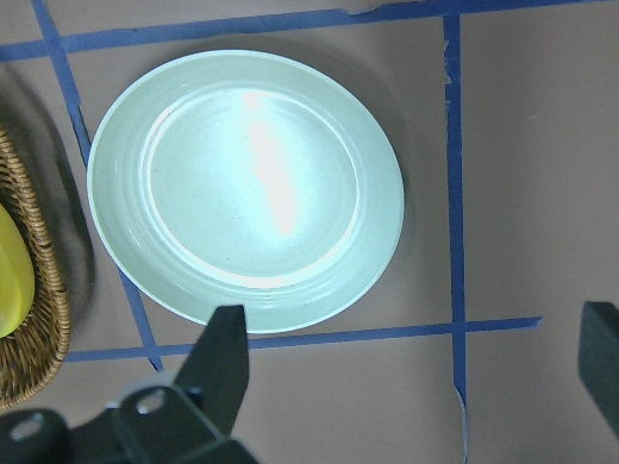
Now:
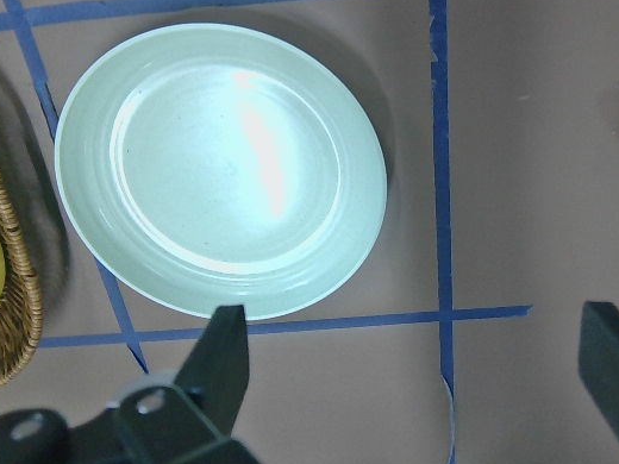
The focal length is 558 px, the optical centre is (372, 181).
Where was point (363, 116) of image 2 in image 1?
[382, 135]
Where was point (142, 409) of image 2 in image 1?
on the gripper
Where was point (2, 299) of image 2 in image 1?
[30, 314]
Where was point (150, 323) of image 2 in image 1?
[172, 336]
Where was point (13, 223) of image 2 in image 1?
[46, 239]
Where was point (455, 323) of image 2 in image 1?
[468, 334]
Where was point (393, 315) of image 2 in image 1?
[408, 327]
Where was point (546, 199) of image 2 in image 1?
[555, 213]
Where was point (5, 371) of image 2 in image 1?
[31, 385]
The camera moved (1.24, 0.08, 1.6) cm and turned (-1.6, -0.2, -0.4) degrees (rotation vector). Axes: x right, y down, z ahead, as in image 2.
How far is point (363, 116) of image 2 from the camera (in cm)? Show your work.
Same point in image 1: (382, 135)
Lens distortion: small
Without the rotation = (382, 135) rotated by (1.6, 0.2, 0.4) degrees = (384, 119)
Parallax in x = 384 − 363 = 21 px
Pixels from centre = 384 − 372 = 12 px
Depth = (focal length × move right − pixels from centre × move ahead) ÷ parallax = (558 × 1.24 − 12 × 1.6) ÷ 21 = (691.92 − 19.2) ÷ 21 = 672.72 ÷ 21 = 32.0 cm
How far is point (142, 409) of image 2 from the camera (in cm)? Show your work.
Same point in image 1: it moves with the camera, so can't triangulate
Depth by eye ≈ 9.5 cm
